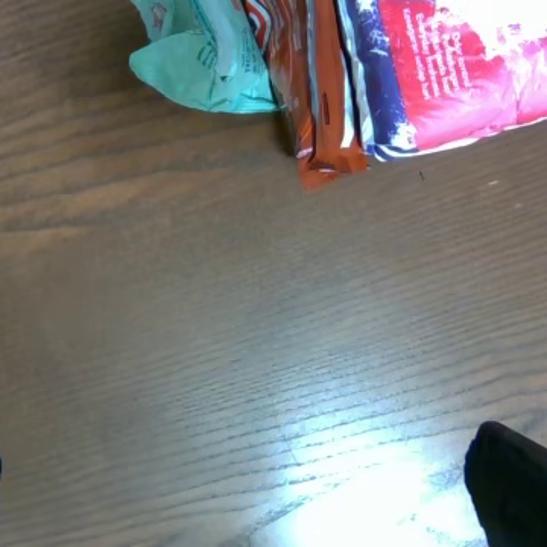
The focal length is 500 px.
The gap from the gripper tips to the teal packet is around 18 centimetres.
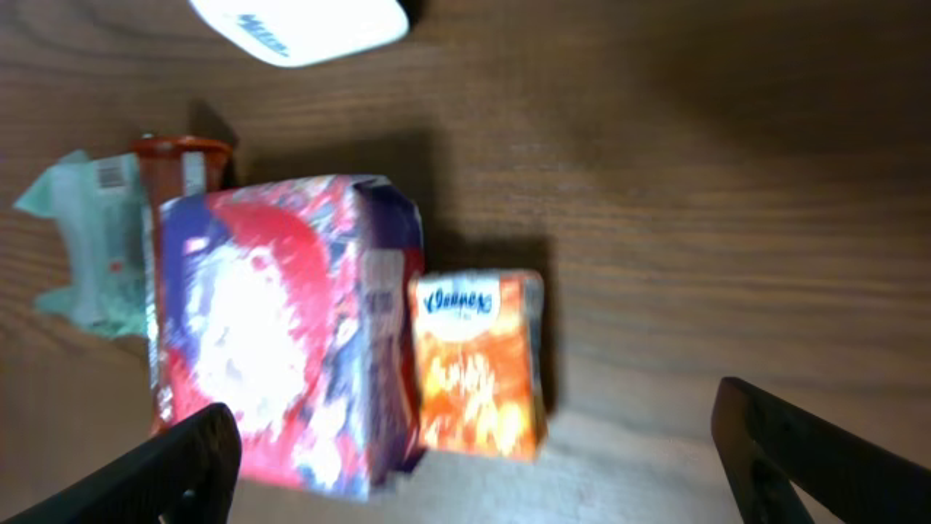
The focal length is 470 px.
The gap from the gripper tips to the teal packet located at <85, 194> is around 28 centimetres.
